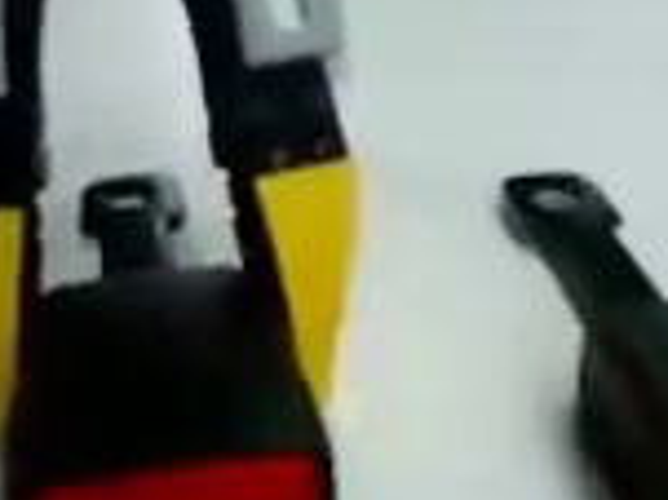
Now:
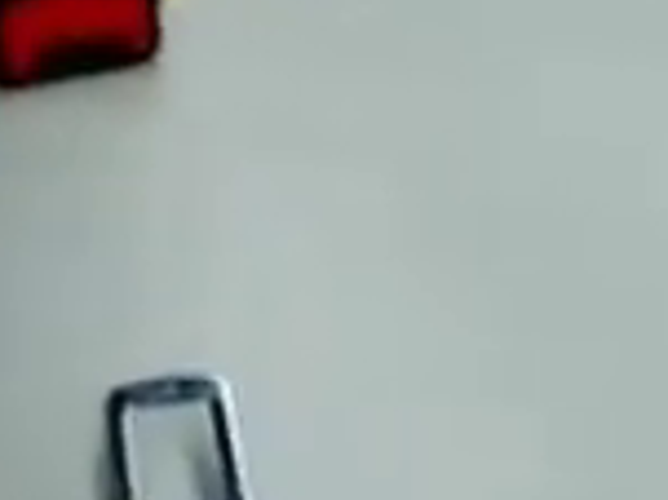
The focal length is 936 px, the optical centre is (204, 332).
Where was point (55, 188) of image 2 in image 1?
out of view
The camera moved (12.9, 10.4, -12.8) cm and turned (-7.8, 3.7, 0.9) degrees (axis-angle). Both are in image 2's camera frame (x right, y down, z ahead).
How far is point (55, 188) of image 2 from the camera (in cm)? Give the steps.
Same point in image 1: out of view, so can't triangulate
Estimated depth ≈ 23.0 cm
